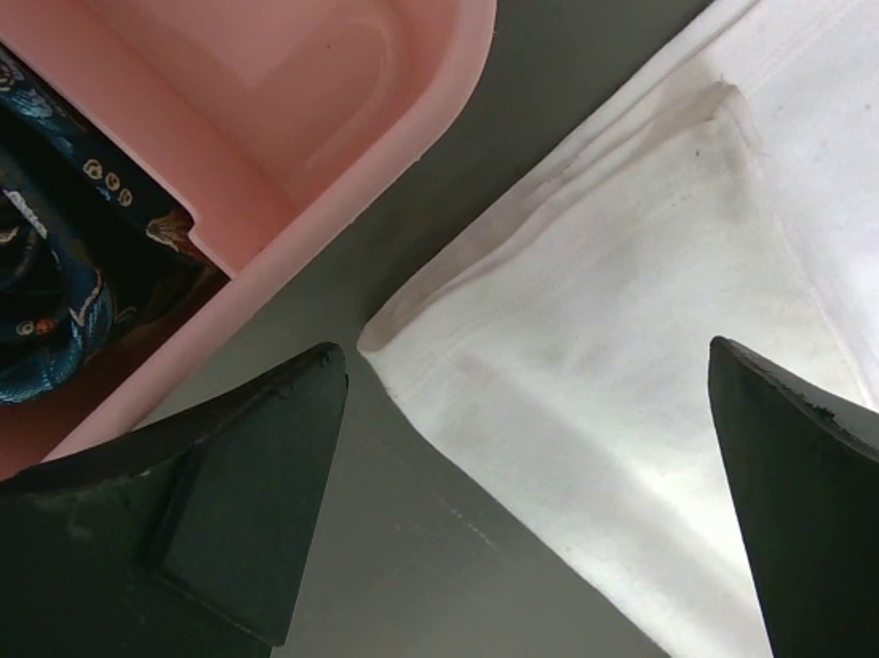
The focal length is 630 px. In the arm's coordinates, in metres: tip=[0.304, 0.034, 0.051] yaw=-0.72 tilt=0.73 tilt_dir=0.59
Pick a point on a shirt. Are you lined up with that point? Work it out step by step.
Shirt: at (721, 289)
Going straight down, the gripper lands at: (500, 324)
Error right in the image ~ 0.068 m
Error up in the image ~ 0.007 m
Image right, in the arm's axes = (cos(yaw), sin(yaw)) = (cos(-0.72), sin(-0.72)) = (0.752, -0.659)
Image up, in the arm's axes = (-sin(yaw), cos(yaw)) = (0.659, 0.752)
Move = error right * image right + error up * image up = 0.068 * (0.752, -0.659) + 0.007 * (0.659, 0.752) = (0.056, -0.040) m
Goal = tip + move = (0.304, 0.034) + (0.056, -0.040) = (0.360, -0.006) m
Distance to move = sqrt(0.056**2 + (-0.040)**2) = 0.069 m
Lined up (within 0.02 m)? 0.069 >= 0.02, so no
